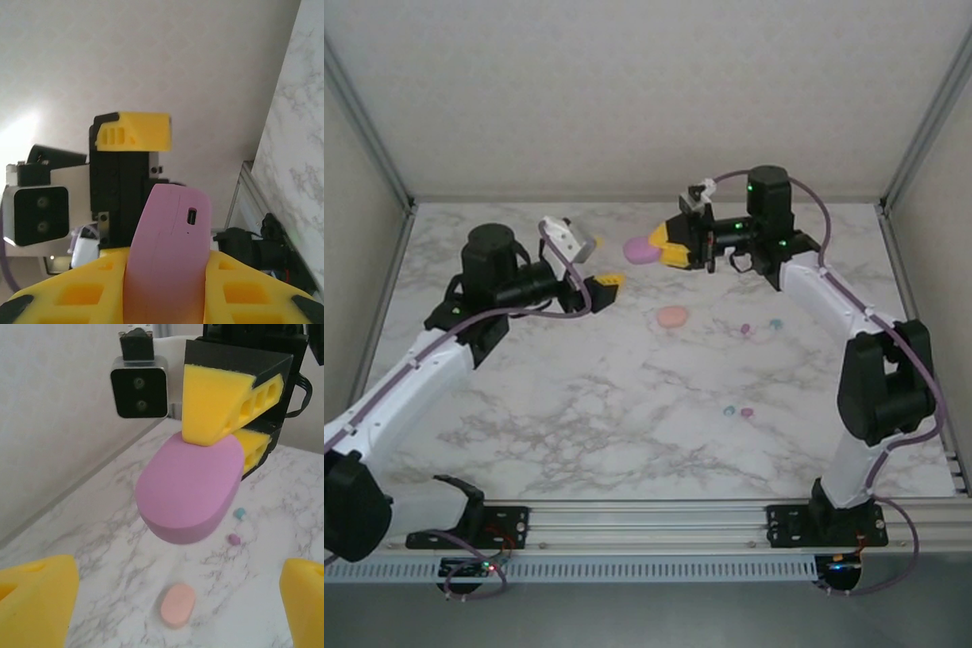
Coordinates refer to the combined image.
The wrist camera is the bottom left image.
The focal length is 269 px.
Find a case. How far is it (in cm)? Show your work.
Position in the image: (192, 485)
Endpoints: (156, 536), (214, 444)
Size in pixels = sqrt((214 - 156)**2 + (536 - 444)**2) = 109 px
Actual size ~ 4.9 cm
Depth = focal length * actual size / size in pixels = 269 * 4.9 / 109 = 12.1 cm
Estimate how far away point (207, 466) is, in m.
0.117
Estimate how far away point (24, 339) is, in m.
0.438
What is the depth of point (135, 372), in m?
0.191
